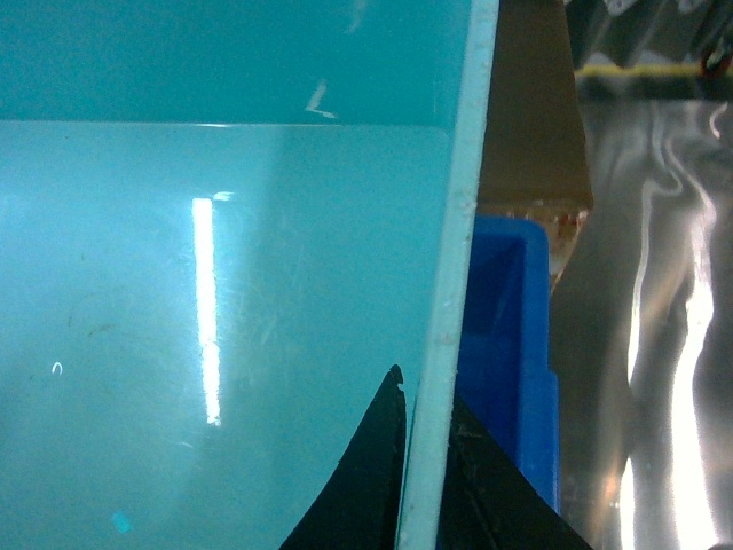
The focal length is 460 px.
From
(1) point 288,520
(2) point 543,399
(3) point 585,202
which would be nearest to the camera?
(1) point 288,520

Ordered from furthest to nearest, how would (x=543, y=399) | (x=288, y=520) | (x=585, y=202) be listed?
(x=585, y=202) → (x=543, y=399) → (x=288, y=520)

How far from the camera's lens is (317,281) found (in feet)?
0.538

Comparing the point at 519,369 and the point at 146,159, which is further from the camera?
the point at 519,369

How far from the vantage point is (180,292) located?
0.169 metres

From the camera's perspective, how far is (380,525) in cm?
6.3

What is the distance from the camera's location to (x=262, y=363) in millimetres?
159

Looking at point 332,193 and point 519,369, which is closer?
point 332,193

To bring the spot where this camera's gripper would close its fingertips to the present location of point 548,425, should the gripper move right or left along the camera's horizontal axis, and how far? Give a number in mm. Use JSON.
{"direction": "right", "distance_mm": 90}

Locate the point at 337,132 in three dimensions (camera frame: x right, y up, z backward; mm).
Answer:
(-14, 60, -177)

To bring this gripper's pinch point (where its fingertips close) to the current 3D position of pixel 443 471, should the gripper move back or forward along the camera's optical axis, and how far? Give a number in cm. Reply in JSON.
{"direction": "back", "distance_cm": 3.0}

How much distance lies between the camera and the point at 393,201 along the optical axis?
0.169m

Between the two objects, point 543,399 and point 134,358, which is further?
point 543,399

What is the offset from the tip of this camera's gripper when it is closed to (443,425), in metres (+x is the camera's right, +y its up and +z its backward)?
(0.002, 0.001, 0.029)

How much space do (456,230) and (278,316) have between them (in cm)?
10.6

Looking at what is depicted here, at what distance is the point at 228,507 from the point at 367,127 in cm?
14.3

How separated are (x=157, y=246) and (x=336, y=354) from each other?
8.1cm

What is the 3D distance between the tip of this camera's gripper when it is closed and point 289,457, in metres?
0.069

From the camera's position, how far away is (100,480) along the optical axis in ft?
0.515

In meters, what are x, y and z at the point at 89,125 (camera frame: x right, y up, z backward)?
(-0.117, 0.068, -0.190)

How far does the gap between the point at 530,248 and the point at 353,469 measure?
0.281 m

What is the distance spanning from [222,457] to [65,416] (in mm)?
62

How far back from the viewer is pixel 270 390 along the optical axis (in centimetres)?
15.6

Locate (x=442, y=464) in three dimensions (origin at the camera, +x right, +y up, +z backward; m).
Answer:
(0.011, -0.027, -0.071)

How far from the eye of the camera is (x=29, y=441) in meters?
0.163

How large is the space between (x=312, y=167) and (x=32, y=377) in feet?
0.423

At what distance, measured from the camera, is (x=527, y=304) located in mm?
300
